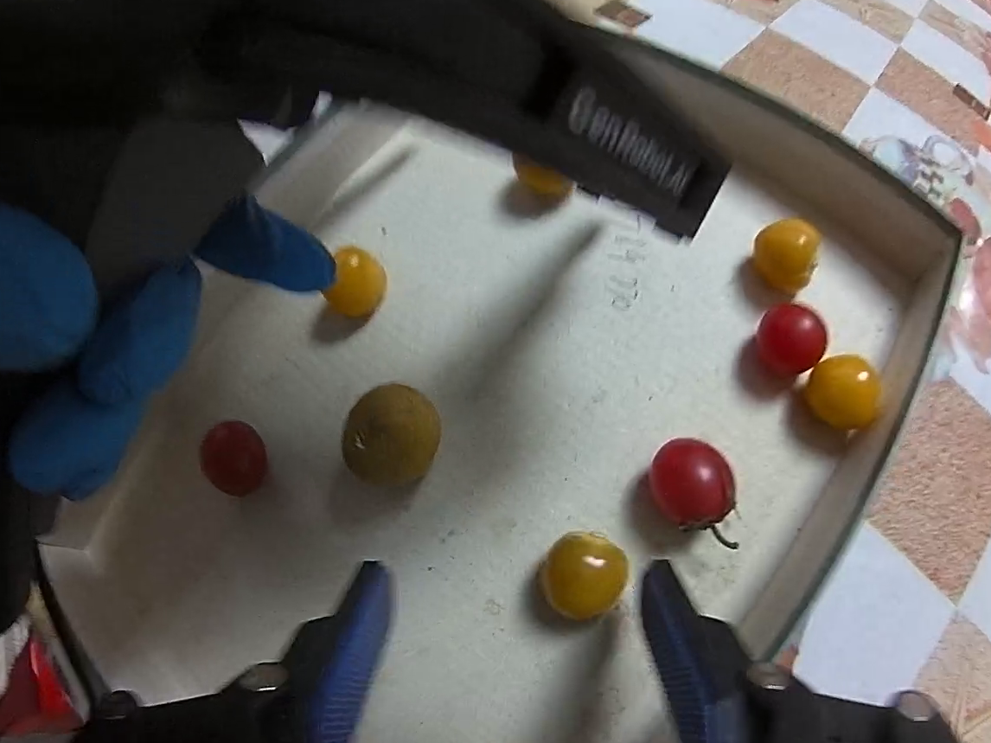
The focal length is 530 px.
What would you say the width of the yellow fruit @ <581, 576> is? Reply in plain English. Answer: 2.1 cm wide.
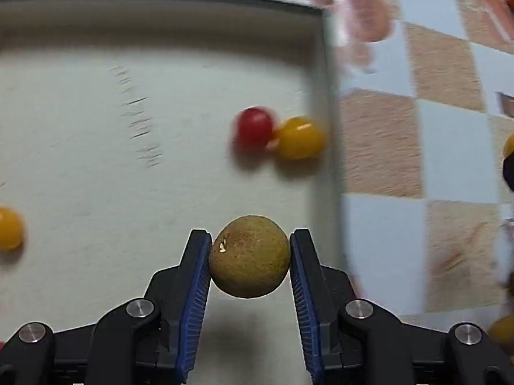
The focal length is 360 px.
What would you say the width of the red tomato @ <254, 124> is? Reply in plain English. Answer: 1.8 cm wide.
